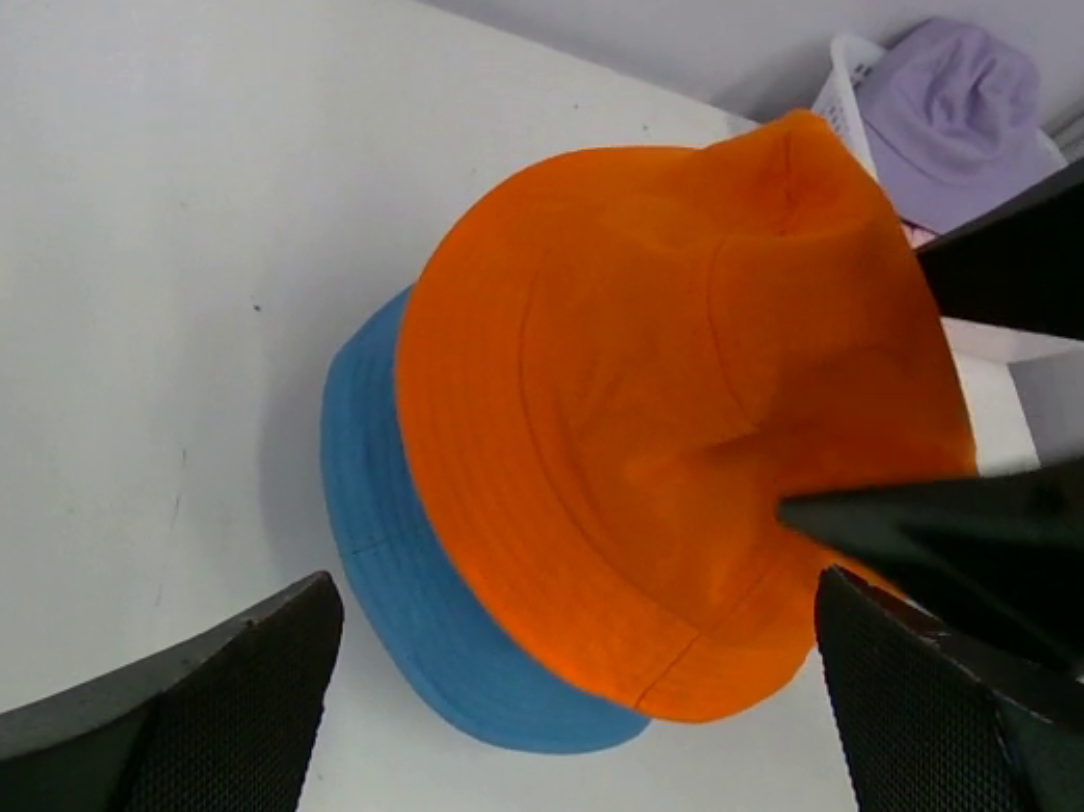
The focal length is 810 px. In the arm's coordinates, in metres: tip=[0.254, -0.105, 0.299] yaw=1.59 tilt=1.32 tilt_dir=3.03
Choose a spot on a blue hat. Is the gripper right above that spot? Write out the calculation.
Blue hat: at (478, 680)
Where the gripper would land: (285, 735)
Gap right in the image: about 0.054 m
Gap up in the image: about 0.015 m
Image right, in the arm's axes = (cos(yaw), sin(yaw)) = (cos(1.59), sin(1.59)) = (-0.019, 1.000)
Image up, in the arm's axes = (-sin(yaw), cos(yaw)) = (-1.000, -0.019)
Move = gap right * image right + gap up * image up = 0.054 * (-0.019, 1.000) + 0.015 * (-1.000, -0.019) = (-0.016, 0.054) m
Goal = tip + move = (0.254, -0.105) + (-0.016, 0.054) = (0.238, -0.051) m
Distance to move = sqrt((-0.016)^2 + 0.054^2) = 0.056 m
Lined up (within 0.02 m)? 0.056 >= 0.02, so no
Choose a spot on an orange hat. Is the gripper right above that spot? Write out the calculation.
Orange hat: at (657, 343)
Where the gripper would land: (285, 735)
Gap right in the image: about 0.045 m
Gap up in the image: about 0.084 m
Image right, in the arm's axes = (cos(yaw), sin(yaw)) = (cos(1.59), sin(1.59)) = (-0.019, 1.000)
Image up, in the arm's axes = (-sin(yaw), cos(yaw)) = (-1.000, -0.019)
Move = gap right * image right + gap up * image up = 0.045 * (-0.019, 1.000) + 0.084 * (-1.000, -0.019) = (-0.085, 0.043) m
Goal = tip + move = (0.254, -0.105) + (-0.085, 0.043) = (0.169, -0.062) m
Distance to move = sqrt((-0.085)^2 + 0.043^2) = 0.095 m
Lined up (within 0.02 m)? 0.095 >= 0.02, so no
